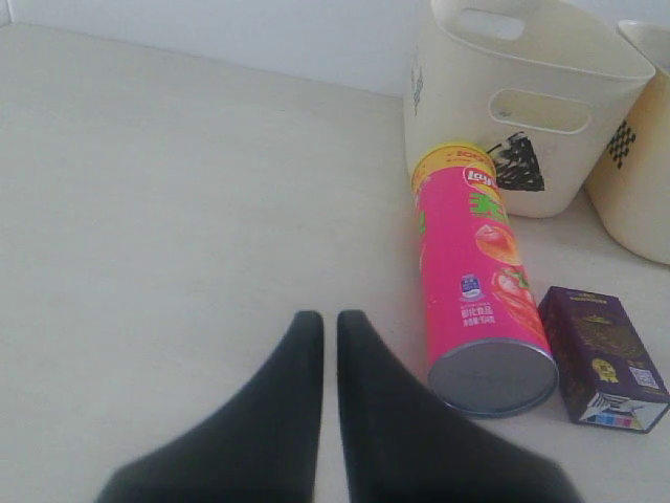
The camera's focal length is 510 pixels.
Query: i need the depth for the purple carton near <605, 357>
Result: 30.1cm
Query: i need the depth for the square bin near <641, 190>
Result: 44.8cm
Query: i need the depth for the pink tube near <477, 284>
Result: 29.6cm
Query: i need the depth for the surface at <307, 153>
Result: 51.0cm
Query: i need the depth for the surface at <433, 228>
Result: 35.2cm
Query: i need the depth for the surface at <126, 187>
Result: 42.1cm
